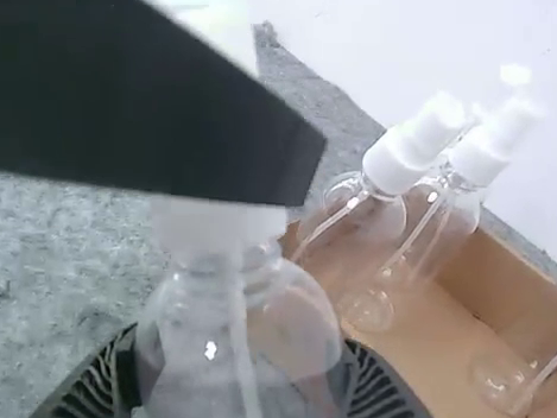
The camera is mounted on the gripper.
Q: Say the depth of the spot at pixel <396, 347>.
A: approximately 29.8 cm
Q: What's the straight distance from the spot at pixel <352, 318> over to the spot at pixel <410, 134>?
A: approximately 12.5 cm
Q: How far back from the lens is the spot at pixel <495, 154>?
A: approximately 24.1 cm
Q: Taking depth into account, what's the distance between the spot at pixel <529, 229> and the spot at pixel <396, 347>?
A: approximately 22.7 cm
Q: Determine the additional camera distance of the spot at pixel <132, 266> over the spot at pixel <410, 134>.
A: approximately 5.9 cm
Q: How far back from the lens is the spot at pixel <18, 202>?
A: approximately 27.1 cm
